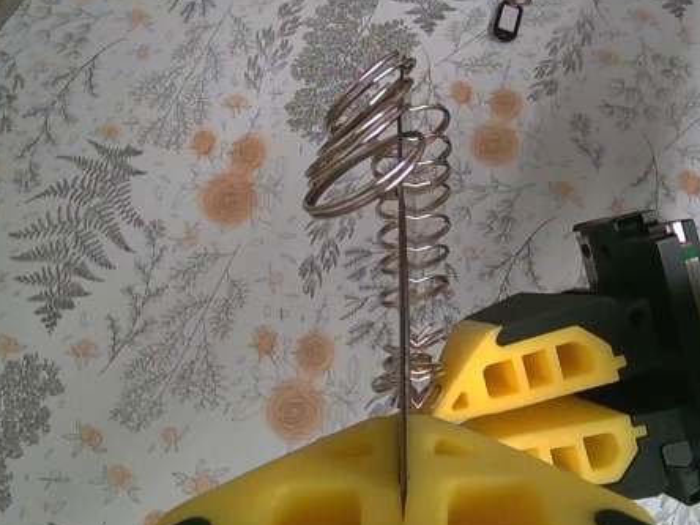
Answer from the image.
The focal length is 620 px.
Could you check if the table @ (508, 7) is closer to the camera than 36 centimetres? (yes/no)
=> No
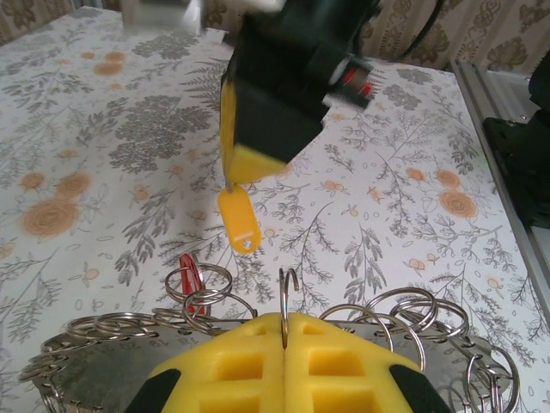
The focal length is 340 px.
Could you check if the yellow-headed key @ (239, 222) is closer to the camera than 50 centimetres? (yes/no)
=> Yes
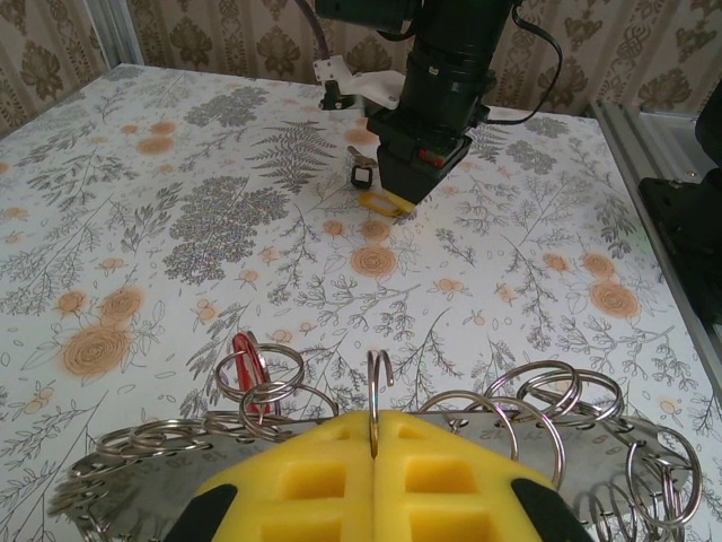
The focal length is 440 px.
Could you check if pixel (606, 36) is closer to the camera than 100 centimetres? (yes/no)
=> Yes
